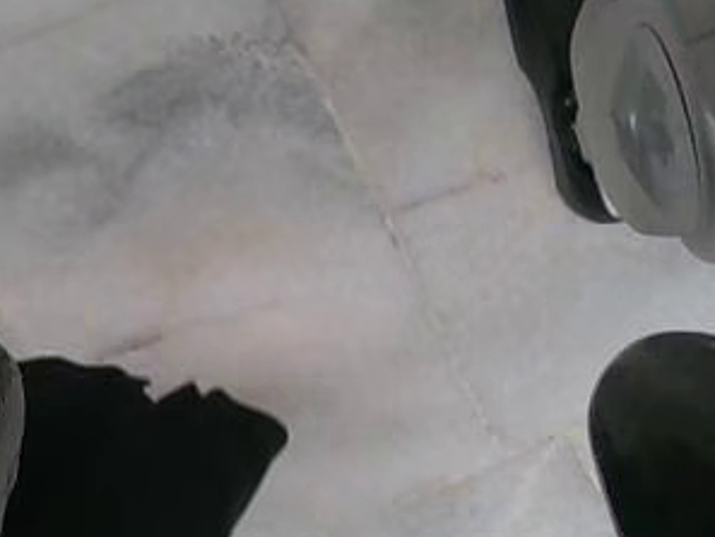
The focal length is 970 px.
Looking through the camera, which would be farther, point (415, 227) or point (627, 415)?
point (415, 227)

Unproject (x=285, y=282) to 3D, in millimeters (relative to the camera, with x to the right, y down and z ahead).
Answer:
(-45, 9, 606)

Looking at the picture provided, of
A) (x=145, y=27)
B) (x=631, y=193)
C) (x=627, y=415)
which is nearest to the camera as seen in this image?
(x=627, y=415)

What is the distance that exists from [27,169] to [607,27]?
1.256 feet

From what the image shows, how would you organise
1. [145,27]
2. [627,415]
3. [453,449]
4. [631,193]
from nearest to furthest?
1. [627,415]
2. [631,193]
3. [145,27]
4. [453,449]

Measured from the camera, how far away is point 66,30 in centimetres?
56.2

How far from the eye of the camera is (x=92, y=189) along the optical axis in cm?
59.2

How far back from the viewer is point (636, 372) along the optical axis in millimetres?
101

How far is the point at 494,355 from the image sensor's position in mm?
616

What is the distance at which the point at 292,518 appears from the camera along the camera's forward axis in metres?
0.66

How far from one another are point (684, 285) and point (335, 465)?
9.53 inches

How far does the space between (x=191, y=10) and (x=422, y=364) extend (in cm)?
25.5

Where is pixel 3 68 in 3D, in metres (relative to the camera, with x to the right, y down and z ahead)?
(-0.211, -0.120, 0.570)

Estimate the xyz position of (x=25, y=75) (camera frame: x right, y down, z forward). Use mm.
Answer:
(-198, -115, 571)

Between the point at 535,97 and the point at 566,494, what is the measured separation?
0.838 feet

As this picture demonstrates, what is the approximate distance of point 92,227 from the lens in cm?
60.0

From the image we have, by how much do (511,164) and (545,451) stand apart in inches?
7.34

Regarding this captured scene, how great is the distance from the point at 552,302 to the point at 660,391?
0.52 m

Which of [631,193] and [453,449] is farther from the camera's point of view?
[453,449]

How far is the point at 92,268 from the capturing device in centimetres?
60.8

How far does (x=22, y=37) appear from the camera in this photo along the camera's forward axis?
56.4 centimetres

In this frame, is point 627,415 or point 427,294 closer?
point 627,415

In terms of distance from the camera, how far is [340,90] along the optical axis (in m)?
0.57
